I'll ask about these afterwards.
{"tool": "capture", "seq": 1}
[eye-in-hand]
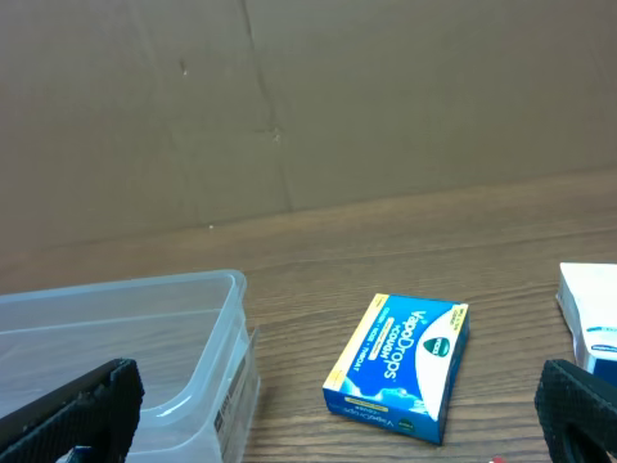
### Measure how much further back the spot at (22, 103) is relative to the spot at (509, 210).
86 millimeters

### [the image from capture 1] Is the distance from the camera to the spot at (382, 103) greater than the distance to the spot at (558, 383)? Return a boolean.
true

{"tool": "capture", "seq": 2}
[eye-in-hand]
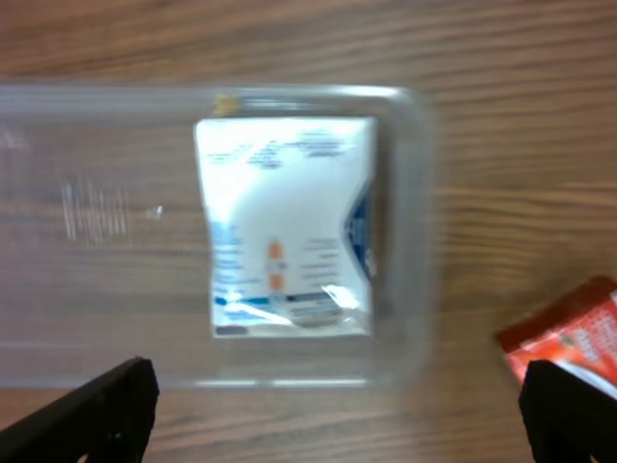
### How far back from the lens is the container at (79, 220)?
289 millimeters

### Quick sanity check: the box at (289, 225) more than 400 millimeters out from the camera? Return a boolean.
false

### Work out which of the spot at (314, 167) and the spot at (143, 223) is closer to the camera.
the spot at (314, 167)

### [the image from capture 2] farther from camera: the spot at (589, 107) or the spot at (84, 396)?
the spot at (589, 107)

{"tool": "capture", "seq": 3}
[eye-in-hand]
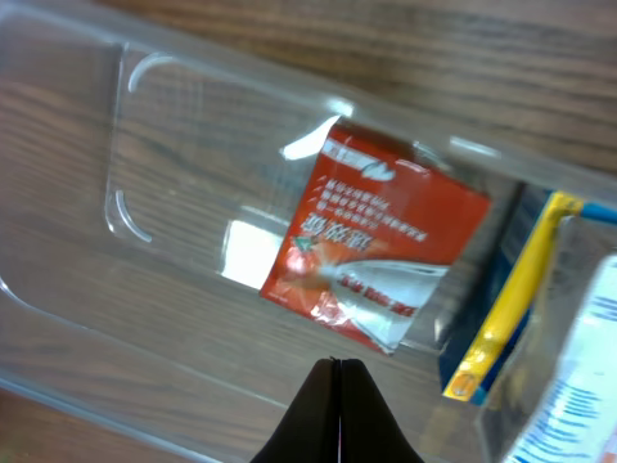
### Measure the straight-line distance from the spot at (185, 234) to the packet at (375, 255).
112 millimeters

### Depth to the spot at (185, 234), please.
235 millimeters

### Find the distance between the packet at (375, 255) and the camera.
179 millimeters

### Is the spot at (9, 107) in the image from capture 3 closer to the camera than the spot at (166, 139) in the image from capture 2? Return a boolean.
true

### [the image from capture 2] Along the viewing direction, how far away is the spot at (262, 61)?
262 millimeters

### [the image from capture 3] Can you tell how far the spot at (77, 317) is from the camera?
273 millimeters

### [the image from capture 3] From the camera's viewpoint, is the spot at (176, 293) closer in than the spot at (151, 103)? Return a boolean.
false

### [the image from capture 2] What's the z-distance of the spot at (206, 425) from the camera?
316 millimeters

